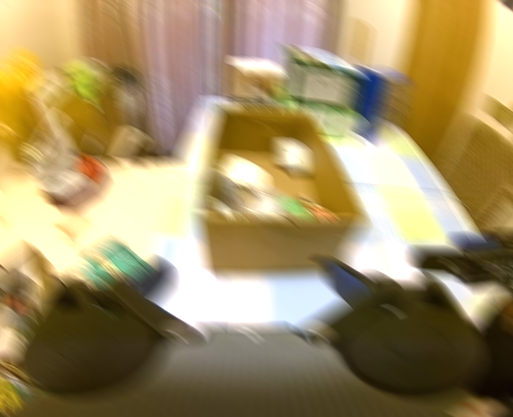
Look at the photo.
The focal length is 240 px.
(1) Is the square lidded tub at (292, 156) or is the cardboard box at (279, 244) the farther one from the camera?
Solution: The square lidded tub.
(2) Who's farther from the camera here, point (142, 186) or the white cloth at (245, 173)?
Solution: Point (142, 186).
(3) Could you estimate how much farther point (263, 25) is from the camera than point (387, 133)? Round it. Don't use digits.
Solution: Forty-six centimetres.
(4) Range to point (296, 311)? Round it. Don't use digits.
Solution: Thirty-three centimetres.
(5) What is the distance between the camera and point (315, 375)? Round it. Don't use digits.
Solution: Four centimetres.
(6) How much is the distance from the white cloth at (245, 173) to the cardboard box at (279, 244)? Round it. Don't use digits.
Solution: Twenty-one centimetres.
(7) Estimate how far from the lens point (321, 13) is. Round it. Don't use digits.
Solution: One hundred seventeen centimetres.
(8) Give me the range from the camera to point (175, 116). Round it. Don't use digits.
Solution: One hundred seventy centimetres.
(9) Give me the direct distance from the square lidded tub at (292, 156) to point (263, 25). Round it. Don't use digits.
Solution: One hundred twenty-six centimetres.
